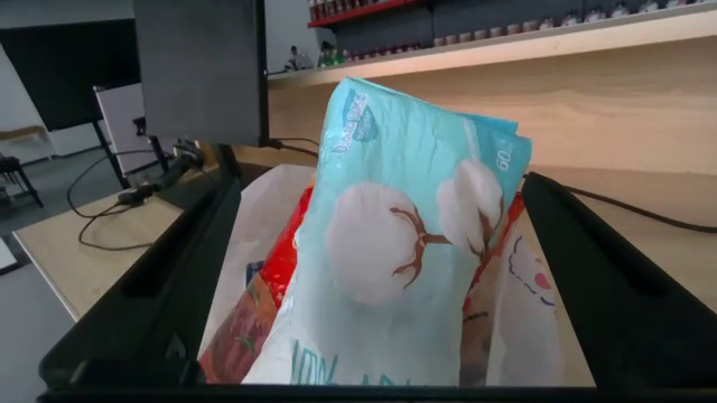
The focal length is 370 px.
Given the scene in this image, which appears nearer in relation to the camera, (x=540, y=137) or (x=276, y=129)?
(x=540, y=137)

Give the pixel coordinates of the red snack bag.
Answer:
[263,325]

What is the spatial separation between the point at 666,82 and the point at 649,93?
0.016 meters

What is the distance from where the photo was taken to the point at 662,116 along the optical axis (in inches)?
14.48

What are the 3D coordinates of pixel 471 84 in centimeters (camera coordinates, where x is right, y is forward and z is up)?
(14.9, 47.2, 15.1)

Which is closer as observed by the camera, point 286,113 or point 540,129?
point 540,129

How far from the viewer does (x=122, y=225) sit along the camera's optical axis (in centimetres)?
59.3

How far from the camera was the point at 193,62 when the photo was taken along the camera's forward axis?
0.544 m

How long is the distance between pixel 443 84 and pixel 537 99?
0.398 feet

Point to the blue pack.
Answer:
(404, 258)

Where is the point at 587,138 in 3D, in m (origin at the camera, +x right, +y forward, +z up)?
(0.268, 0.419, 0.073)

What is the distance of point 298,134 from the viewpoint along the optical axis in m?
0.727

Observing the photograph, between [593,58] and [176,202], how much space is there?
0.634 metres

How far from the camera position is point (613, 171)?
399mm

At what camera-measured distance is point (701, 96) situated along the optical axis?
0.343 meters

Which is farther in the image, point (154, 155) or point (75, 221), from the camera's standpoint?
point (154, 155)

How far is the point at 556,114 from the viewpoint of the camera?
16.86 inches

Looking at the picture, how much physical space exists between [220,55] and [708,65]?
1.714 ft

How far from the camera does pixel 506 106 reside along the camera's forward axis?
45.8 centimetres
